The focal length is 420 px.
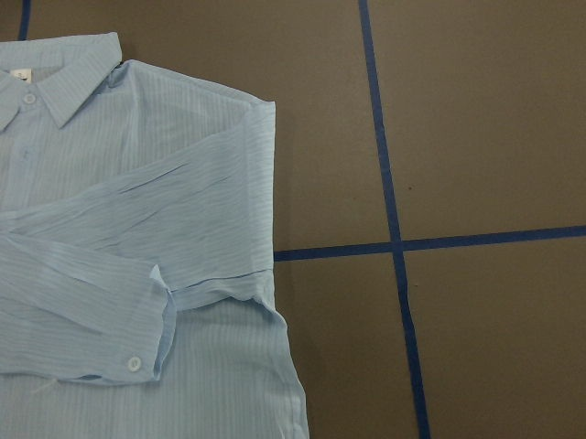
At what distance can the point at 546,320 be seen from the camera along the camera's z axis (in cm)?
36.9

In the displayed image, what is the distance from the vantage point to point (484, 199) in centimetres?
40.6

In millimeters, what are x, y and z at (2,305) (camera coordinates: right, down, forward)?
(-275, 83, 397)

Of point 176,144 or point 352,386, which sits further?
point 176,144

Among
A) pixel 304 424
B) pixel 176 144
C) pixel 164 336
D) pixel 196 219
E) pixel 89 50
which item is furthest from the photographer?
pixel 89 50

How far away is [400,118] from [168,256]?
0.890ft

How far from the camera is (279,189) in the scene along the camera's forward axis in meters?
0.420

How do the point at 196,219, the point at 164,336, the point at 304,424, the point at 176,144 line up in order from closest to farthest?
the point at 304,424
the point at 164,336
the point at 196,219
the point at 176,144

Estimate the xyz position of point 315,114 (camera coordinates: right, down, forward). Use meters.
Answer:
(0.022, -0.108, 0.443)

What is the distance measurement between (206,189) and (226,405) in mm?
200

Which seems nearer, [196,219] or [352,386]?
[352,386]

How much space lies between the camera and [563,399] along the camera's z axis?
0.350m

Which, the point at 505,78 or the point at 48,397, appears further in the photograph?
the point at 505,78

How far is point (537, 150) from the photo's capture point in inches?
16.45

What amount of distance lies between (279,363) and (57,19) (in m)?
0.469

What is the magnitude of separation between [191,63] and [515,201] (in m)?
0.366

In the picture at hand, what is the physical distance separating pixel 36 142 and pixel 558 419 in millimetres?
561

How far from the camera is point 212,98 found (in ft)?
1.491

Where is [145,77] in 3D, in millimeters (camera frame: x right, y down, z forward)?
(-165, -156, 468)

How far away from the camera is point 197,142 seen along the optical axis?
1.445 ft

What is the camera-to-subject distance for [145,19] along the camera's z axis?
492 millimetres

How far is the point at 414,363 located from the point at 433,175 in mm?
179

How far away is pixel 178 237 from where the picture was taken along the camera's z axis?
41.1cm
